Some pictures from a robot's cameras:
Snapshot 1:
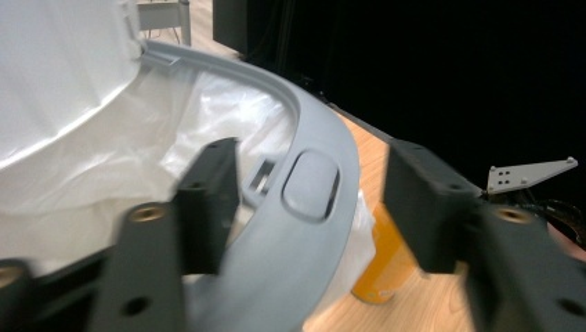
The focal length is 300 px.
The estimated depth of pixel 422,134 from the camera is 51 inches.
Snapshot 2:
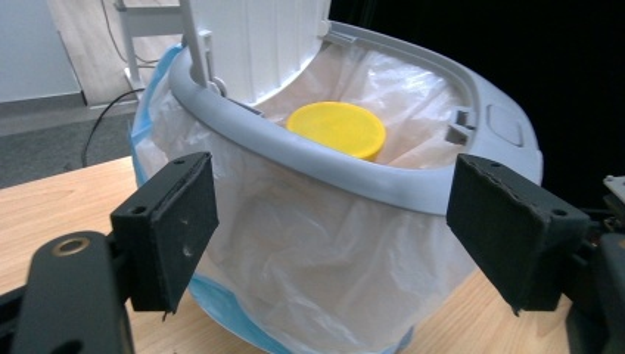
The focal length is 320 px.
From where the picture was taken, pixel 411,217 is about 5 inches away.
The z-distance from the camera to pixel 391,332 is 7 inches.
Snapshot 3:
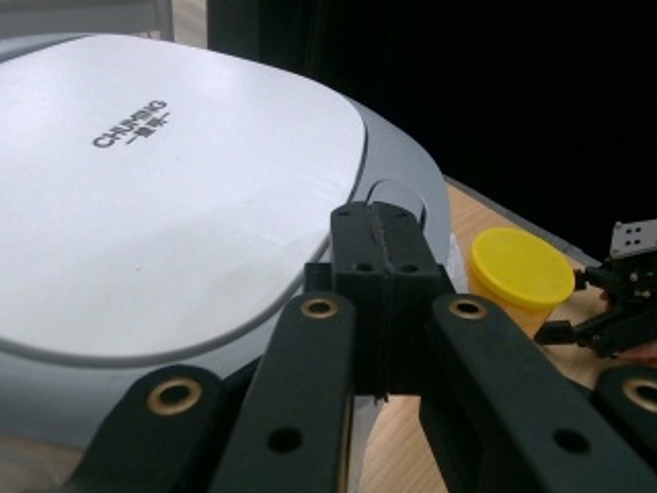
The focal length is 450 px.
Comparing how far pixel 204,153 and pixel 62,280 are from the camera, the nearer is pixel 62,280.
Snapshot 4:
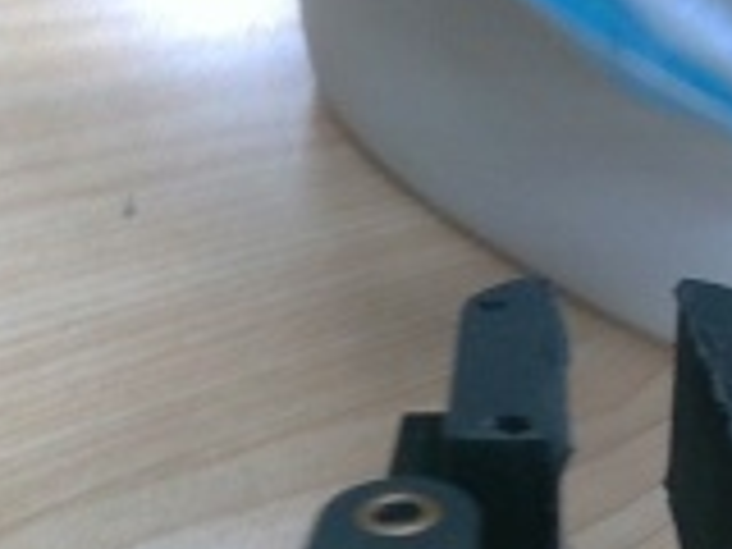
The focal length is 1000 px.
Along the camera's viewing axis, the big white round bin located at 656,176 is 7 inches out.
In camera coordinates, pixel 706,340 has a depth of 4 inches.
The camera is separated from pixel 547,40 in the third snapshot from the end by 39 inches.
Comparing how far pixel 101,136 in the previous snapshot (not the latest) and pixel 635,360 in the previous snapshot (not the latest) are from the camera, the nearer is pixel 101,136 in the previous snapshot (not the latest).
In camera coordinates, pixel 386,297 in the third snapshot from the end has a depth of 7 inches.
